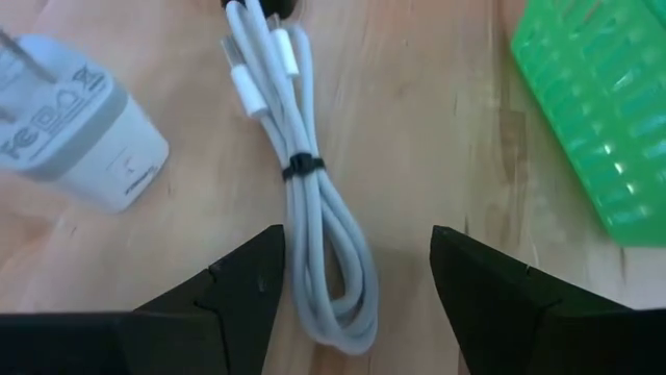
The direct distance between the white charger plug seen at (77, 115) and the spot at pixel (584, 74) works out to 14.4 centimeters.
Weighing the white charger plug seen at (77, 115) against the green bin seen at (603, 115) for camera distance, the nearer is the white charger plug.
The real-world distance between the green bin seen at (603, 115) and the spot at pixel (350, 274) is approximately 9.2 centimeters.
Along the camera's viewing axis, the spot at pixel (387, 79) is 12.8 centimeters out.
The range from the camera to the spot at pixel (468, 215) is 11.2 centimeters.
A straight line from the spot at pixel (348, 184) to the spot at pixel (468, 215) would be 4.1 centimeters long.
